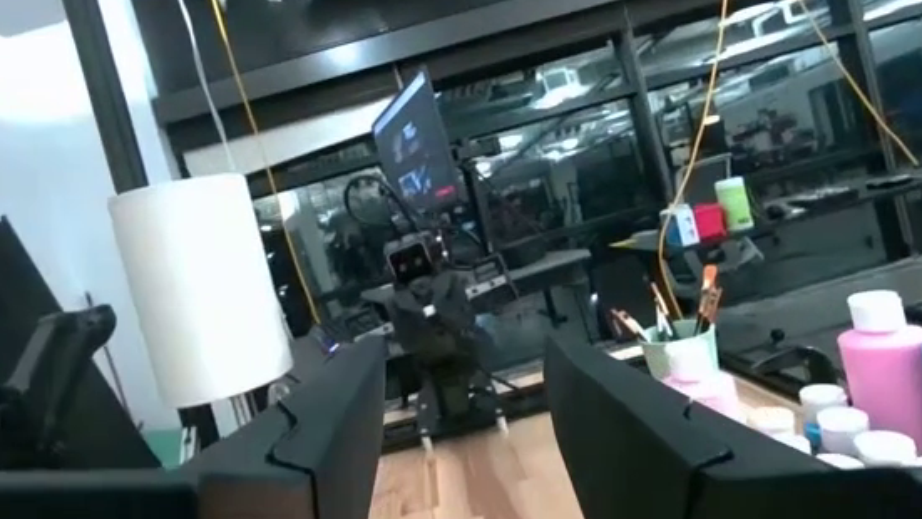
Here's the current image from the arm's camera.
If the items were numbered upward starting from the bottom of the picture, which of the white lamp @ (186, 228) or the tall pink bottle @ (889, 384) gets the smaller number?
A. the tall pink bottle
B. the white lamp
A
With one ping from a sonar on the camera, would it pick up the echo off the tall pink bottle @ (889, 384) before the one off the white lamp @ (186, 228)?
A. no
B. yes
B
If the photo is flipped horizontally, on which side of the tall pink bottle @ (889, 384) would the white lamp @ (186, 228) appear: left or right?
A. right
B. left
A
